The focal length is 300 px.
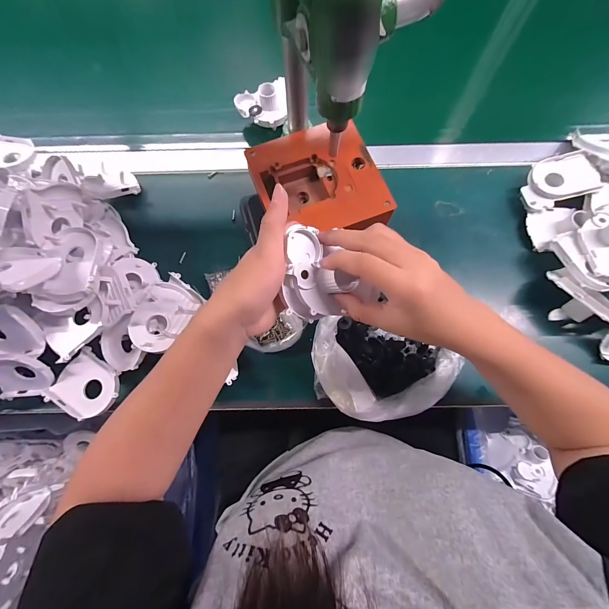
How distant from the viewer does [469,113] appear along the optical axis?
2.882ft

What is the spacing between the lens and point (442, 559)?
0.20m

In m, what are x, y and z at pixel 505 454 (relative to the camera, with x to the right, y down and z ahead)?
(0.357, 0.267, 0.526)

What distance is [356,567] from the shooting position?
205 mm

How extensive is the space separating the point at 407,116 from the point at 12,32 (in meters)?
1.18

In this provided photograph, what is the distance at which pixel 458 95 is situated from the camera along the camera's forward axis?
0.87m

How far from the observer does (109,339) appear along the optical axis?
0.38 meters

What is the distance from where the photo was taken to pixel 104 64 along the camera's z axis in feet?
3.39

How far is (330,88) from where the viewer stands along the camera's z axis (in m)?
0.25

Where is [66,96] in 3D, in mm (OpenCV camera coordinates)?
(-807, -704, 1002)

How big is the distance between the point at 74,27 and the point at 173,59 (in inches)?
11.23

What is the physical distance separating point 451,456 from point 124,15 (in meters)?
1.54

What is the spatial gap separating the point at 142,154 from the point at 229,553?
0.52 meters

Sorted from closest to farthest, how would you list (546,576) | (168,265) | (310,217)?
(546,576)
(310,217)
(168,265)

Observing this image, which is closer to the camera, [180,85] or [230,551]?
[230,551]

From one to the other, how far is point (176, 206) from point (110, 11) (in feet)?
3.29

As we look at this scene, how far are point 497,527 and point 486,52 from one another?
101.5cm

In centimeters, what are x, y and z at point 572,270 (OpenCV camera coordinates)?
(33.0, -4.2, 36.4)

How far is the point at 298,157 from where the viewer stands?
384mm

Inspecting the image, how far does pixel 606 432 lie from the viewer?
0.25 m

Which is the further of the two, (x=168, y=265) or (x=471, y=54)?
(x=471, y=54)

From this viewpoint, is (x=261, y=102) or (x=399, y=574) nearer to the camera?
(x=399, y=574)

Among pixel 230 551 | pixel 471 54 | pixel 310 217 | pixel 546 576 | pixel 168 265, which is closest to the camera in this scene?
pixel 546 576
